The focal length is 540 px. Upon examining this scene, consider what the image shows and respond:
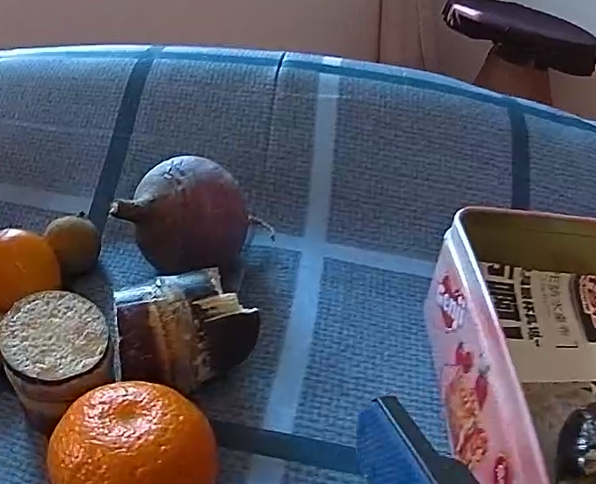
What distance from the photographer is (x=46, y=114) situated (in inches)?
10.69

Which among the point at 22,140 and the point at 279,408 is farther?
the point at 22,140

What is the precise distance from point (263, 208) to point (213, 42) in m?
1.378

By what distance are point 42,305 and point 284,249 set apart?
11.7cm

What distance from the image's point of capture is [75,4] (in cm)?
107.9

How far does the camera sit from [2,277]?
0.599ft

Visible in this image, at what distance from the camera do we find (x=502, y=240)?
21.8 centimetres

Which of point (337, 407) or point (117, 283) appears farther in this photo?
point (117, 283)

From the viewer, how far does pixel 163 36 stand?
1.336m

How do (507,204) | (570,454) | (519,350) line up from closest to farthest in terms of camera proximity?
(570,454), (519,350), (507,204)

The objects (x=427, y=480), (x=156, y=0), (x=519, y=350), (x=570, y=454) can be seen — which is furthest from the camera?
(x=156, y=0)

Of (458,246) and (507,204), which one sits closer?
(458,246)

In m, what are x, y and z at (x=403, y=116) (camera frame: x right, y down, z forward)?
(0.056, -0.064, 0.271)

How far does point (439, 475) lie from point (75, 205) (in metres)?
0.220

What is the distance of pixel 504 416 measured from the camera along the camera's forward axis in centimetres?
13.8

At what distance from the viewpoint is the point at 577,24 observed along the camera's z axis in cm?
197.4

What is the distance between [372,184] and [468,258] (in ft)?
0.299

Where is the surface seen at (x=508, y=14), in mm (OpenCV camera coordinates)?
(798, -795, 1722)

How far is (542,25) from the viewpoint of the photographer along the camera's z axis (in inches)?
66.00

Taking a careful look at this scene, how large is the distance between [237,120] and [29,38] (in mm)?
1004

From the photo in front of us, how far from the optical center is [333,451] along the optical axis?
0.549ft

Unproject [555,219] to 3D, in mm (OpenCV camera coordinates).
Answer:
(111, -10, 211)

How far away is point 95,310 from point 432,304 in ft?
0.429
